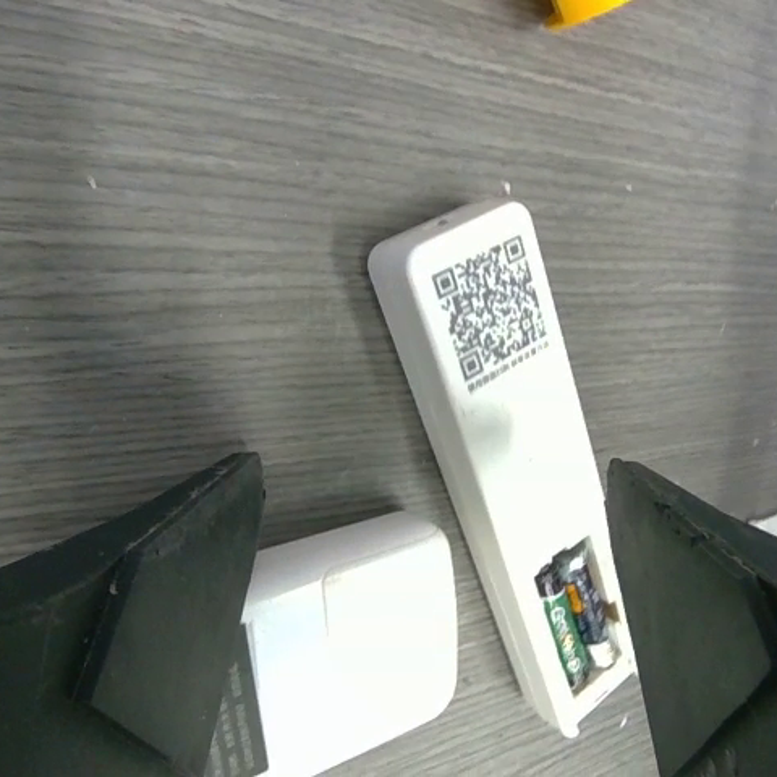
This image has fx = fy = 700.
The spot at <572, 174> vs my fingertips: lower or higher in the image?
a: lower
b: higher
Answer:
b
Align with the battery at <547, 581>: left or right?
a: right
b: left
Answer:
a
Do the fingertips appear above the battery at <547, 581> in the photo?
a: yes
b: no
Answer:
a
